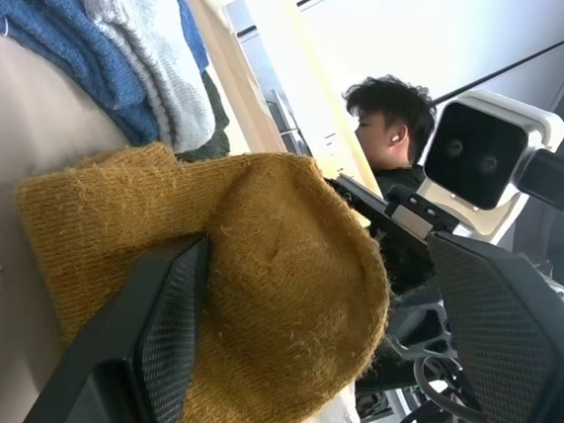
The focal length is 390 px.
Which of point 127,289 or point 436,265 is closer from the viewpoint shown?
point 127,289

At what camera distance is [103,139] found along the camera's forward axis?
0.144m

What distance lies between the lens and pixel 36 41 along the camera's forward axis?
121 mm

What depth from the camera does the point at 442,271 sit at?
102 millimetres

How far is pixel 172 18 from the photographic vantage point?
202mm

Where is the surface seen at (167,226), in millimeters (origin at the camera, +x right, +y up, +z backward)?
(-29, -4, -100)

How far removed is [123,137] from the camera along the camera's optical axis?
6.23 inches

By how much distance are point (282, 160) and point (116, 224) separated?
0.050 m

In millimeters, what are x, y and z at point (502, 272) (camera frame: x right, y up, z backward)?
(41, -11, -72)

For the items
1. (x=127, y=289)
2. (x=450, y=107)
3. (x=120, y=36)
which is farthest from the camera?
(x=450, y=107)

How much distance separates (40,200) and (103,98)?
0.237 ft

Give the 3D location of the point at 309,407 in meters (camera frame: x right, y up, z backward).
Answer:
(0.007, -0.050, -0.097)

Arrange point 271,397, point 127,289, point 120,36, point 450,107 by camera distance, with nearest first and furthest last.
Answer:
1. point 127,289
2. point 271,397
3. point 120,36
4. point 450,107

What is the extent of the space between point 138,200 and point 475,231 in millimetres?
151

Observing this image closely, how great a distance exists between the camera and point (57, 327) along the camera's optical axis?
0.090 metres

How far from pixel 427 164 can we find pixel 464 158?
20 mm

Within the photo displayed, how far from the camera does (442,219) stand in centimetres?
17.0

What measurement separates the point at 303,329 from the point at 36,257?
0.067m

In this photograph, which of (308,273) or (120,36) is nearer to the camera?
(308,273)

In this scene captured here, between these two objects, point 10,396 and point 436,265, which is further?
point 436,265

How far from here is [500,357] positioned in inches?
2.74

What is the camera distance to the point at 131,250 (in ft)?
0.303

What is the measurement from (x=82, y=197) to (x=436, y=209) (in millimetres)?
144
